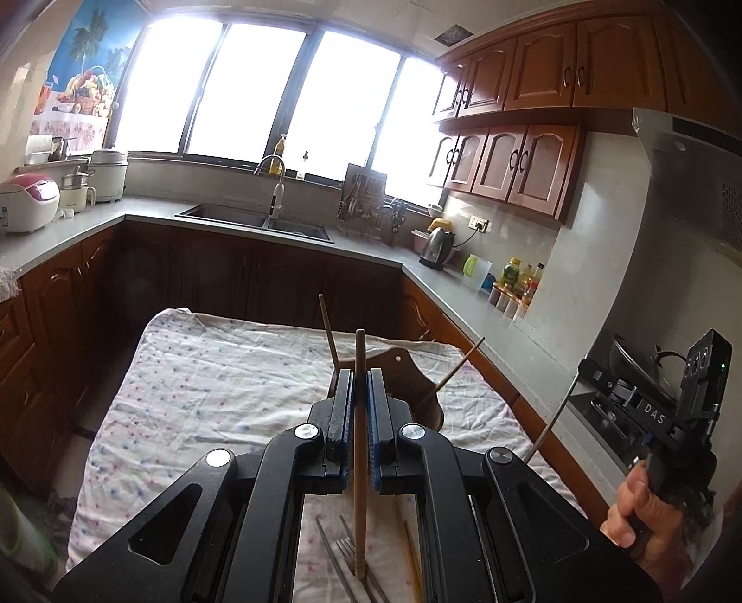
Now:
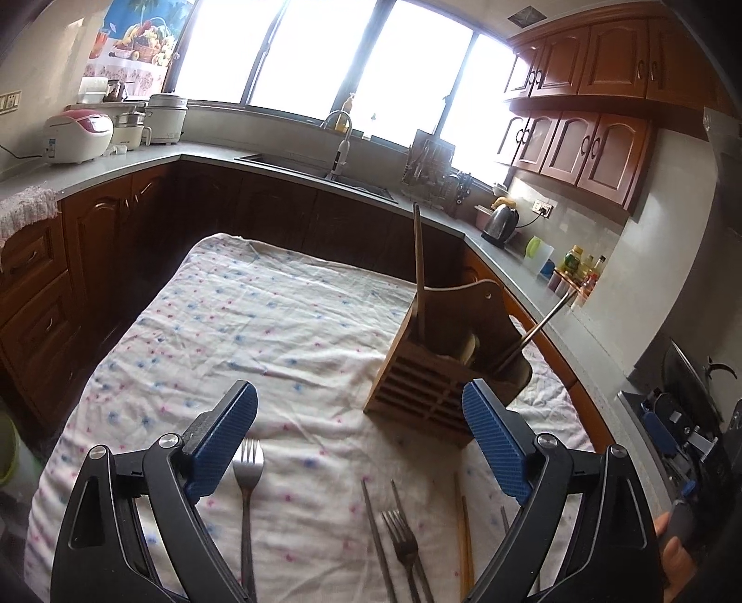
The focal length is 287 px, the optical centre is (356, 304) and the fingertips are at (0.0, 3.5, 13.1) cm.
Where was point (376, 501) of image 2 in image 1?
[329, 533]
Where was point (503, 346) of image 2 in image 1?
[419, 397]
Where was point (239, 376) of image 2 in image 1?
[206, 446]
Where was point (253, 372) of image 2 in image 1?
[216, 442]
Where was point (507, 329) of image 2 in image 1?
[419, 382]
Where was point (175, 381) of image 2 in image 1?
[155, 457]
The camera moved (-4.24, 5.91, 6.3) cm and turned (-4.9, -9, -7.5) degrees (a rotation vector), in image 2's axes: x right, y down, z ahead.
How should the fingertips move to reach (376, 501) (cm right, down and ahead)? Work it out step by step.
In image 1: (329, 533)
Lens distortion: too large to triangulate
Depth by eye ≈ 22.8 cm
Right of the camera ≈ 1.9 cm
Down from the camera ≈ 19.0 cm
From the fingertips = (right, down, depth) − fingertips = (1.9, 19.0, 22.8) − (0.0, 3.5, 13.1) = (1.9, 15.5, 9.7) cm
Would closing now pinch that exact spot? no
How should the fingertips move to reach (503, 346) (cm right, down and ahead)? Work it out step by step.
In image 1: (419, 397)
Lens distortion: too large to triangulate
Depth by eye ≈ 30.0 cm
Right of the camera ≈ 17.1 cm
Down from the camera ≈ 4.9 cm
From the fingertips = (right, down, depth) − fingertips = (17.1, 4.9, 30.0) − (0.0, 3.5, 13.1) = (17.1, 1.4, 16.9) cm
Would closing now pinch that exact spot? no
